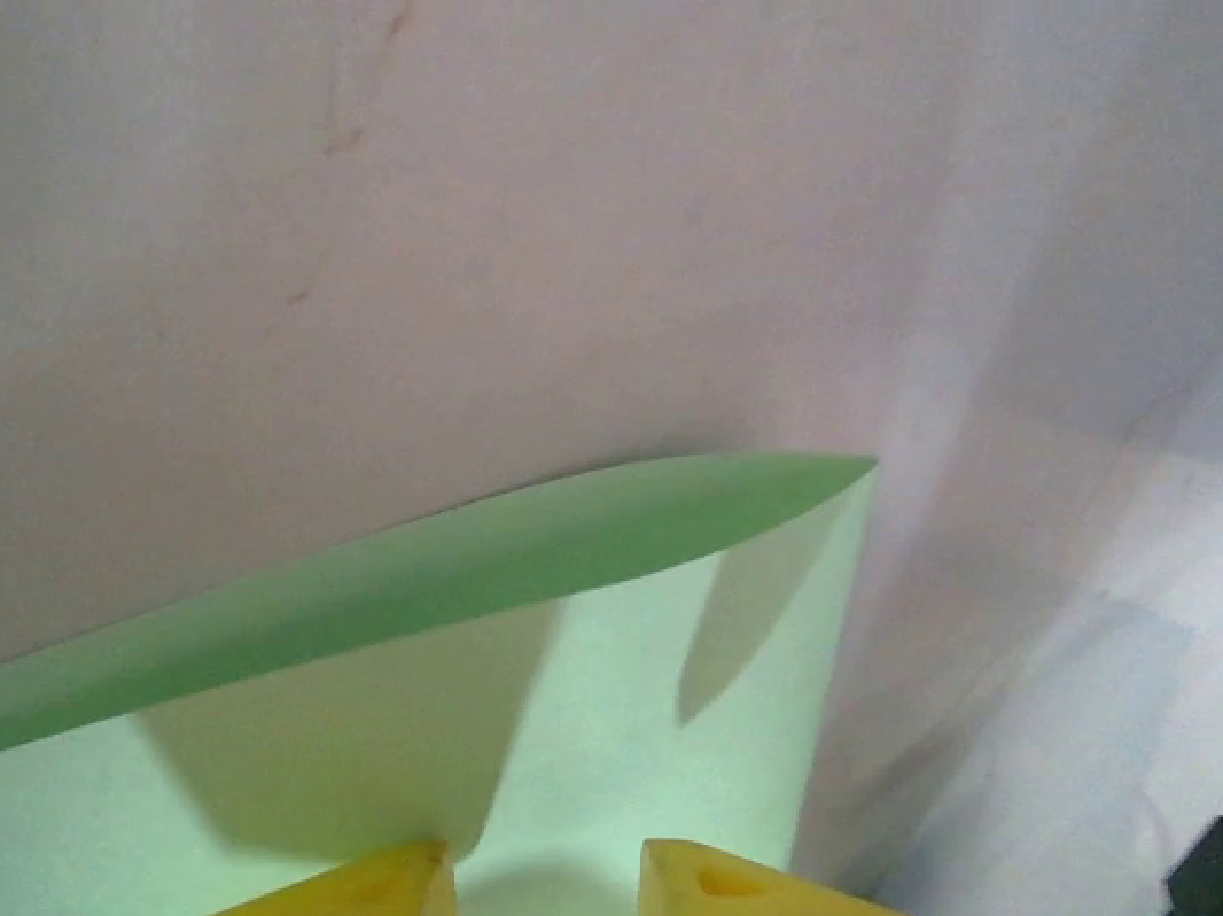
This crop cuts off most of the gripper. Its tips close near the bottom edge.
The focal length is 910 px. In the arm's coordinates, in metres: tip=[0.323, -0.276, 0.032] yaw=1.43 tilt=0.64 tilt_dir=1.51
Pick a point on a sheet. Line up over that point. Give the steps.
Sheet: pixel (487, 692)
Going straight down, the gripper lands at: (491, 832)
Offset right in the picture: about -0.001 m
Offset up in the picture: about 0.019 m
Picture right, in the arm's axes = (cos(yaw), sin(yaw)) = (cos(1.43), sin(1.43)) = (0.140, 0.990)
Picture up, in the arm's axes = (-sin(yaw), cos(yaw)) = (-0.990, 0.140)
Move = offset right * picture right + offset up * picture up = -0.001 * (0.140, 0.990) + 0.019 * (-0.990, 0.140) = (-0.019, 0.002) m
Goal = tip + move = (0.323, -0.276) + (-0.019, 0.002) = (0.304, -0.274) m
Distance to move = sqrt((-0.019)^2 + 0.002^2) = 0.019 m
Already lined up (within 0.02 m)? 0.019 < 0.02, so yes
